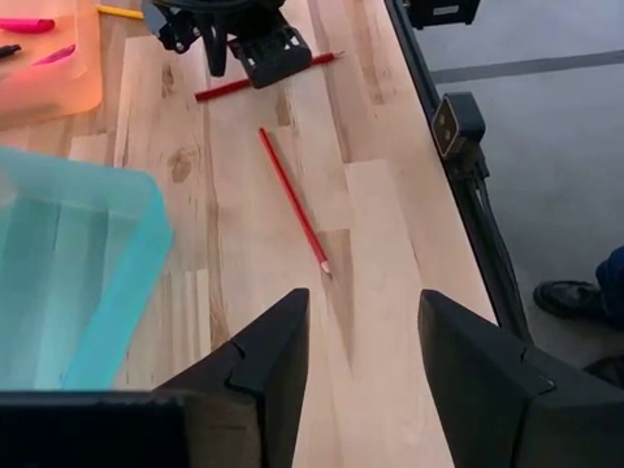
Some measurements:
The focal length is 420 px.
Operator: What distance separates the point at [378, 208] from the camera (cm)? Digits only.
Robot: 38.3
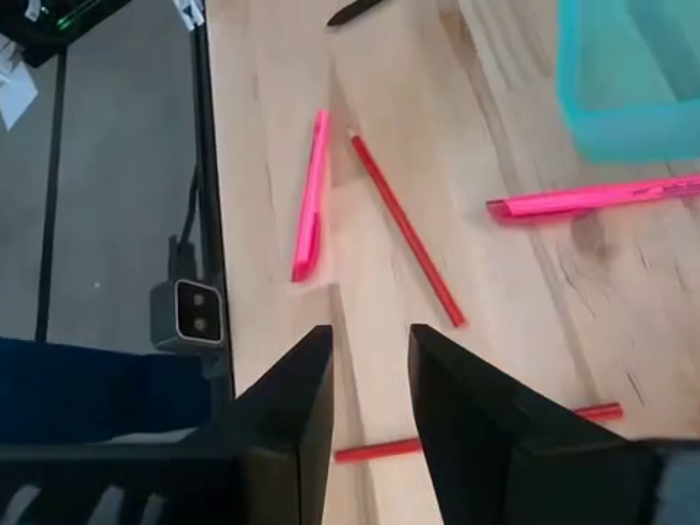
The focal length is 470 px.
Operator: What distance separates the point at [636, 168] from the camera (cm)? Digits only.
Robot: 27.1
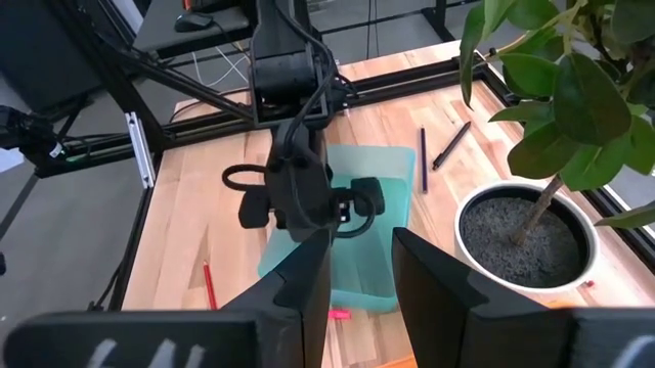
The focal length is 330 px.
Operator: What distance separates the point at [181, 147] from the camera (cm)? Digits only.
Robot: 74.1
